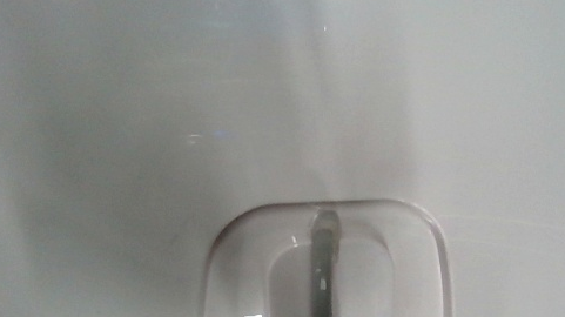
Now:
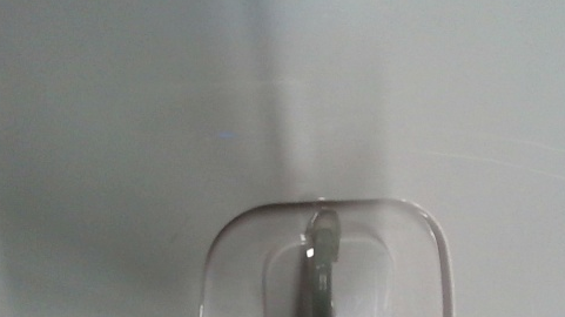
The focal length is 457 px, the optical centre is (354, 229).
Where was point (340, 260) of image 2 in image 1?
moved
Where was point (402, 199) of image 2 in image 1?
moved
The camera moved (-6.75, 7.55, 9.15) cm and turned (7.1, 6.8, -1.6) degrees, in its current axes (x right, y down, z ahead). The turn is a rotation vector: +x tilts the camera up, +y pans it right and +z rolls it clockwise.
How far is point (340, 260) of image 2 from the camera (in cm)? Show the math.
In image 1: it moved, so can't triangulate
Estimated depth: about 17.5 cm
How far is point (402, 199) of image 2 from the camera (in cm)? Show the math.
In image 1: it moved, so can't triangulate
Estimated depth: about 17.6 cm
